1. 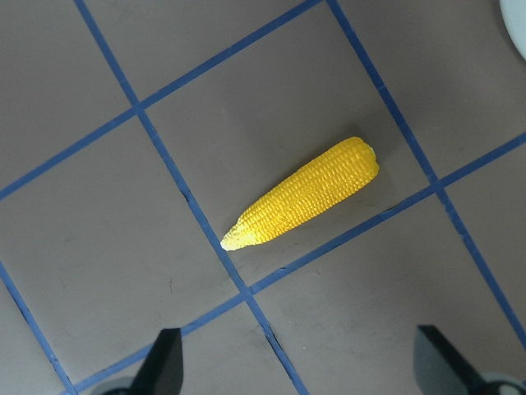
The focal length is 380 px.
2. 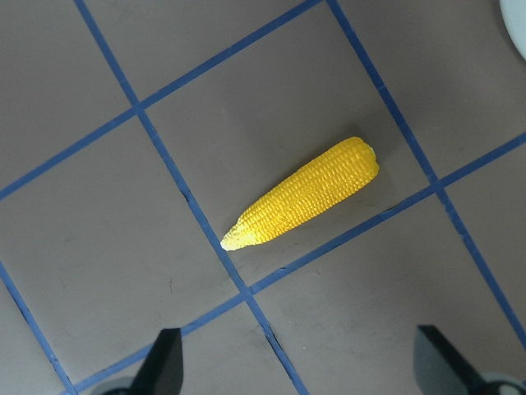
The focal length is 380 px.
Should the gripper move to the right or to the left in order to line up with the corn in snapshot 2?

right

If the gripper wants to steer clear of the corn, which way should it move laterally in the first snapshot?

left

